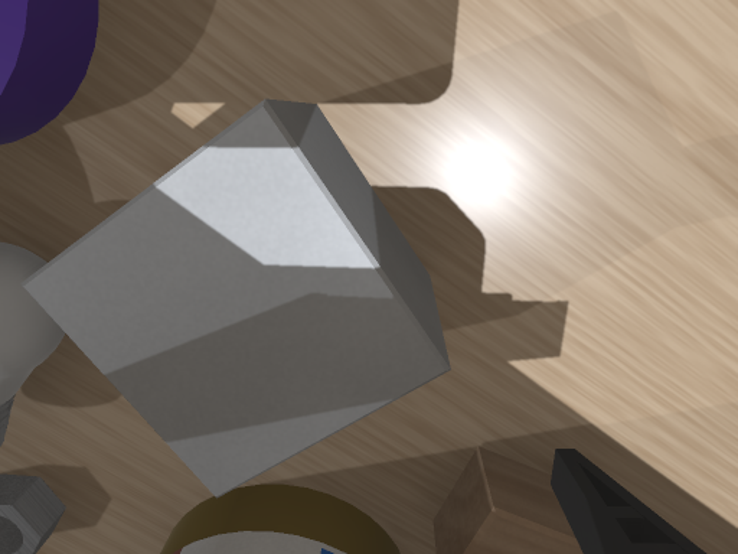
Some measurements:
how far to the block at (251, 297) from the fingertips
I'd put it at 1.1in.

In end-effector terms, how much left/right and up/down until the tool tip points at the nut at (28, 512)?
Approximately 2.6in left and 1.6in down.

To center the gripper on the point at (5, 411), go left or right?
The answer is left.

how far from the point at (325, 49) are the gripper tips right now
I'd put it at 2.9in.

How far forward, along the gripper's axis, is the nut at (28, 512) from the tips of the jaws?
About 1.3in.

